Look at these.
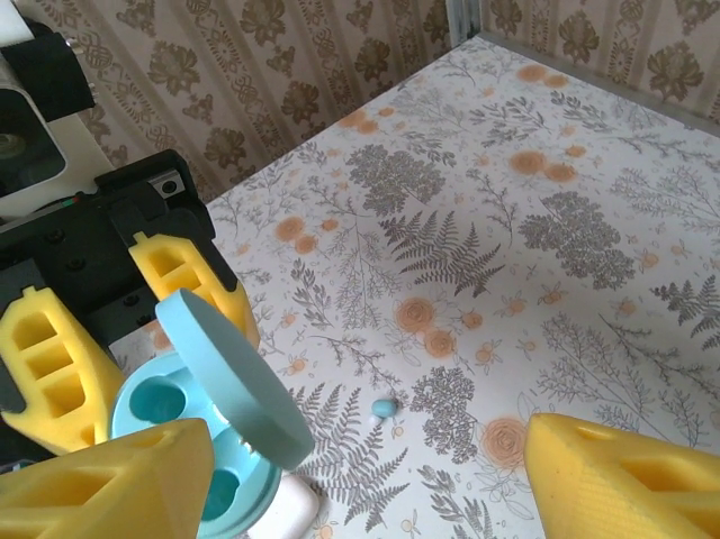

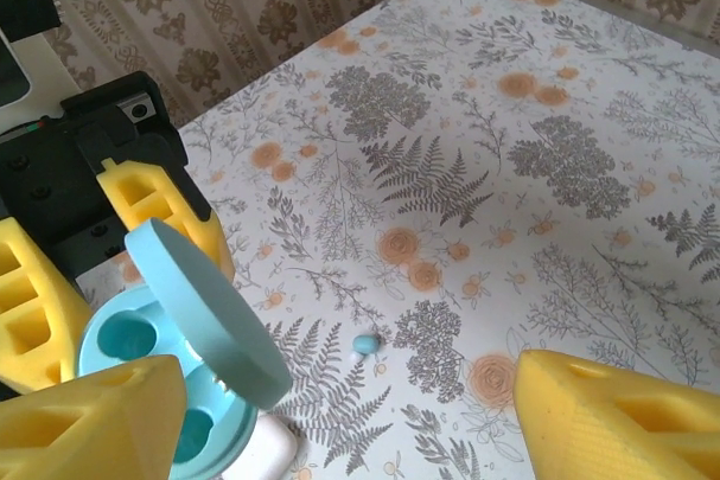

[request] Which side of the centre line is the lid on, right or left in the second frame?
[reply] Left.
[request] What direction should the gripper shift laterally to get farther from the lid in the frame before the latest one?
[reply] Right.
